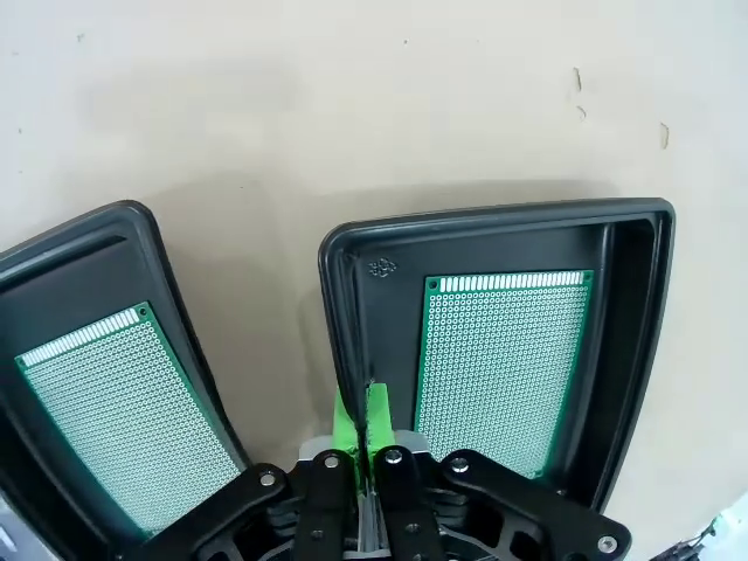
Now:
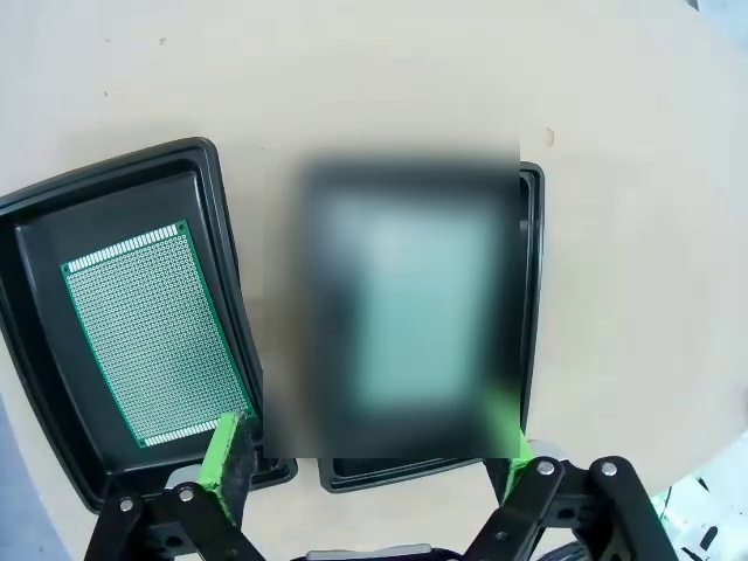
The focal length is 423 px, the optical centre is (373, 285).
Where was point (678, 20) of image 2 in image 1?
out of view
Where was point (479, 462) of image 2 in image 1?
hidden
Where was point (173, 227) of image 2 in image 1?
[133, 312]
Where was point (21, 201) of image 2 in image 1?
out of view
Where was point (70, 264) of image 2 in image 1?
[26, 357]
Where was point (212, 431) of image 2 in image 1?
hidden
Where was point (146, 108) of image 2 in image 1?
[75, 148]
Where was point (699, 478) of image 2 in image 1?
out of view
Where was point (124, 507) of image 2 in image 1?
on the gripper
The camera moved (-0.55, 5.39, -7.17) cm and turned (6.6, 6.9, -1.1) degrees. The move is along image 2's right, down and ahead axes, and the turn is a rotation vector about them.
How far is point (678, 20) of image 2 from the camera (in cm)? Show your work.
In image 1: out of view, so can't triangulate
Estimated depth ≈ 28.0 cm
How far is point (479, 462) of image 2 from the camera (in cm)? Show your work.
In image 1: hidden, so can't triangulate
Estimated depth ≈ 30.1 cm
